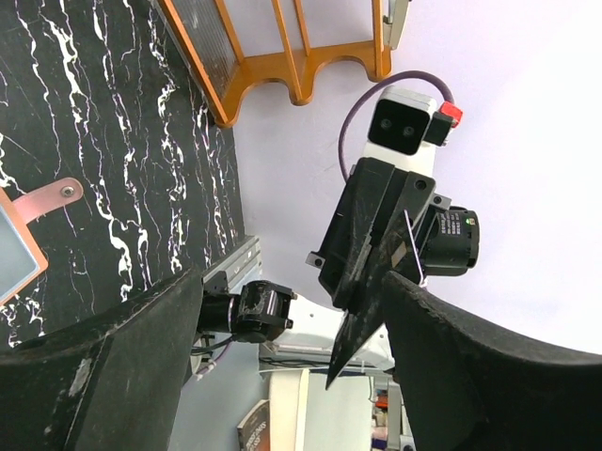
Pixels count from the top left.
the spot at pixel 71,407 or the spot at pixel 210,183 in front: the spot at pixel 71,407
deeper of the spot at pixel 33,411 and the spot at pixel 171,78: the spot at pixel 171,78
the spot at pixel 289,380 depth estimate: 90.0 cm
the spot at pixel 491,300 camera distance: 78.1 cm
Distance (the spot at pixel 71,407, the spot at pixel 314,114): 73.8 cm
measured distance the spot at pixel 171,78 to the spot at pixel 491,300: 74.7 cm
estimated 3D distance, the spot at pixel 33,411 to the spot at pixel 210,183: 60.6 cm
